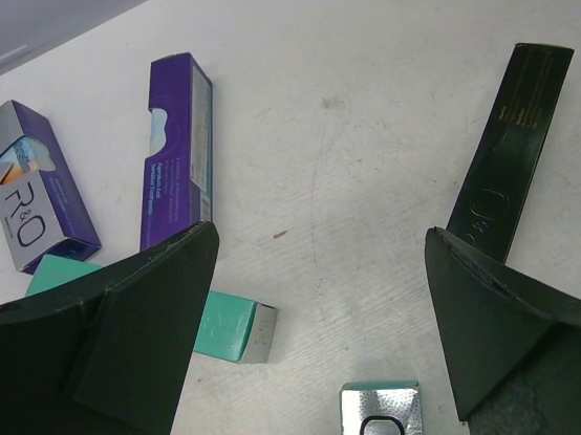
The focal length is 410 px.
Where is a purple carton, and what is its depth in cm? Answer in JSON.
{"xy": [178, 167], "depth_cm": 32.6}
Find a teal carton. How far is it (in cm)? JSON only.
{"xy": [236, 330], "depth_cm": 26.4}
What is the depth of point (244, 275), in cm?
33.0
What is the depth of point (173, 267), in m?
0.11
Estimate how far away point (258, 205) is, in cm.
35.2
